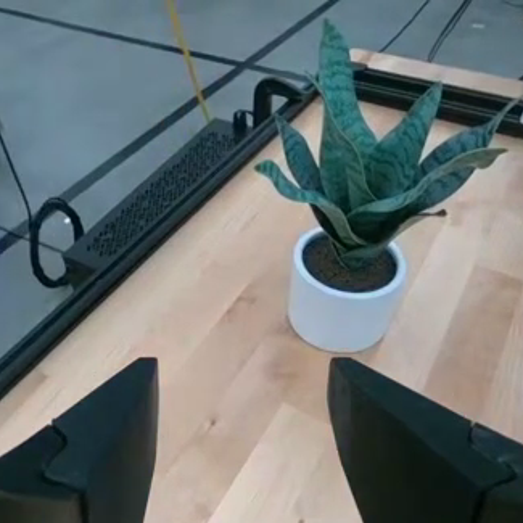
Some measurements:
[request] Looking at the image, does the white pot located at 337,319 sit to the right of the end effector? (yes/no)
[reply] Yes
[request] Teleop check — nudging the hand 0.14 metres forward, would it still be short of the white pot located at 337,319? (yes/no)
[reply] Yes
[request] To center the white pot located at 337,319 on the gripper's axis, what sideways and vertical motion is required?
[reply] Right: 0.103 metres, down: 0.113 metres
